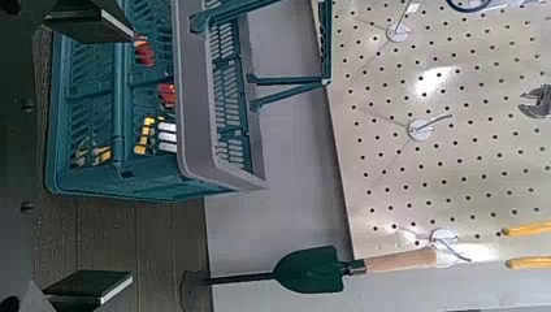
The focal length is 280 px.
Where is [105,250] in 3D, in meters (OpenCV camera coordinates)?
(-0.183, 0.099, 0.299)

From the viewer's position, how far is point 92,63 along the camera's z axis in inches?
10.45

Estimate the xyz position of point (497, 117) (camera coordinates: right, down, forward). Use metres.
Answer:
(0.346, -0.063, 0.438)

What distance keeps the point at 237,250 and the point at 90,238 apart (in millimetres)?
276

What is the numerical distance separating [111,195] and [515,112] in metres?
0.576

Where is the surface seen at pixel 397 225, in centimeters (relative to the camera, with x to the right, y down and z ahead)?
(19.0, 10.8, 44.4)

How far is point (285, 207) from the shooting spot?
508 mm

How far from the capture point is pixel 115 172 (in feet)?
0.738

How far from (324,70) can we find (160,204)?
297mm

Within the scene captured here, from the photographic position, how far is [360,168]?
465mm

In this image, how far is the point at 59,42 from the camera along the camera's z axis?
0.268m

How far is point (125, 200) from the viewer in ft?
1.105

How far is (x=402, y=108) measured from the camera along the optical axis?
0.466 metres

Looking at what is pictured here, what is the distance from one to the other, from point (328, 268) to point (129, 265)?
0.244 meters

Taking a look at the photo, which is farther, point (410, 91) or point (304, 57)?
point (304, 57)

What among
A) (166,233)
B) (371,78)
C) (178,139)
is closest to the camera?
(178,139)

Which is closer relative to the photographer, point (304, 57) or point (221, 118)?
point (221, 118)

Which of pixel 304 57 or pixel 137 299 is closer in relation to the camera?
pixel 137 299

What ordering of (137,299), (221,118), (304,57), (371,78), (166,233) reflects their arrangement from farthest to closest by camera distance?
(304,57) > (371,78) > (221,118) > (166,233) > (137,299)

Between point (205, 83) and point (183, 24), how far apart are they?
6.3cm

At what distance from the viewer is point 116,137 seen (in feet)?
0.744

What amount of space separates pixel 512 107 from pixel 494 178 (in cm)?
11.7

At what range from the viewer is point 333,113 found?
48.6 centimetres
